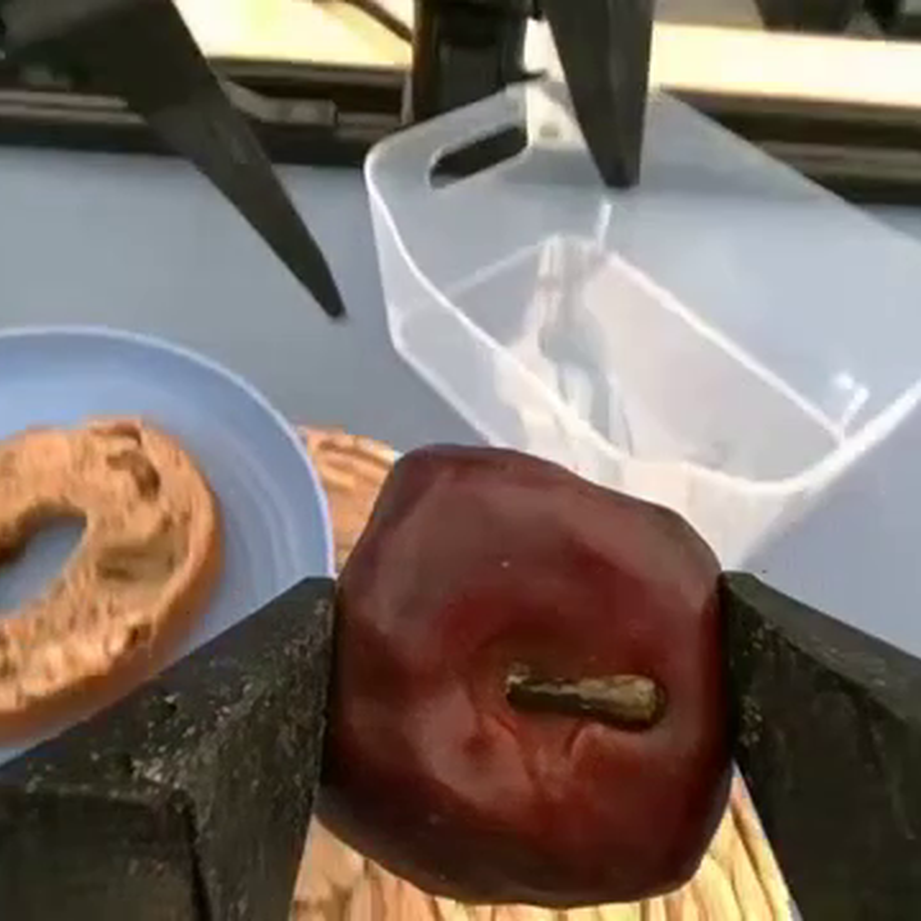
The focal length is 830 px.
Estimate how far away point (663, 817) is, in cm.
9.1
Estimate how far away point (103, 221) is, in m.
0.39
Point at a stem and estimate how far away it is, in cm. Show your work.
Location: (620, 699)
Opposite edges: (507, 691), (662, 705)
Apparent span = sqrt((662 - 507)**2 + (705 - 691)**2) = 156 px
Real span ~ 1.8 cm
Depth = focal length * real span / apparent span = 830 * 1.8 / 156 = 9.6 cm
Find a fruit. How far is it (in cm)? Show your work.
Location: (528, 766)
Opposite edges: (337, 662), (724, 697)
Apparent span = sqrt((724 - 337)**2 + (697 - 662)**2) = 389 px
Real span ~ 4.5 cm
Depth = focal length * real span / apparent span = 830 * 4.5 / 389 = 9.6 cm
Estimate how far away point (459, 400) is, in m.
0.33
